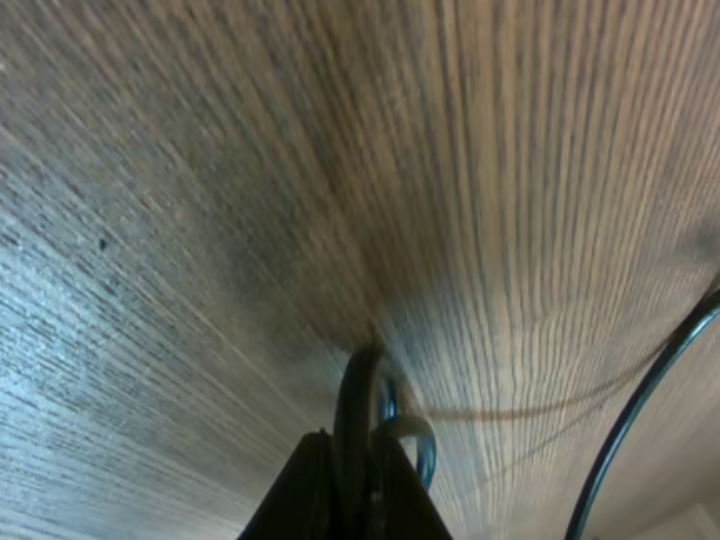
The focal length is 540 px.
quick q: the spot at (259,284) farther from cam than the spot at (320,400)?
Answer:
no
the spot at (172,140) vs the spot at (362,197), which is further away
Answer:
the spot at (362,197)
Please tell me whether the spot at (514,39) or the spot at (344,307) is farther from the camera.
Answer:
the spot at (344,307)
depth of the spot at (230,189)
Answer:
3.2 inches
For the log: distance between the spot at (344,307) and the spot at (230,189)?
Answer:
1.7 inches
